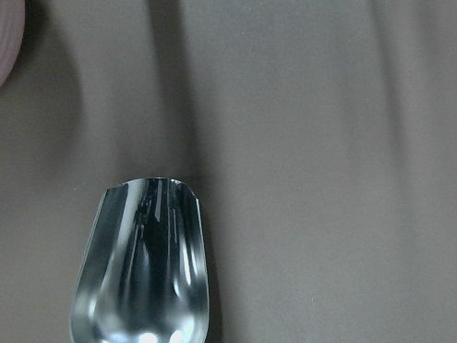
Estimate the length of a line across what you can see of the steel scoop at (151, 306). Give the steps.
True span ≈ 9.5 cm
Edges: (72, 306), (209, 306)
Span in the image = 209 − 72 = 137 px
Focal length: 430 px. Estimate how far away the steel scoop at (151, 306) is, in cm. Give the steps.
Depth = focal length × true span ÷ span in the image = 430 × 9.5 ÷ 137 = 29.8 cm
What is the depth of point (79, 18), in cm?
31.6
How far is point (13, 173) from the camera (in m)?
0.328
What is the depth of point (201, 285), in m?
0.311
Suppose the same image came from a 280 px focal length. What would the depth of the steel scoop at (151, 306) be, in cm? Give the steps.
Depth = focal length × true span ÷ span in the image = 280 × 9.5 ÷ 137 = 19.4 cm
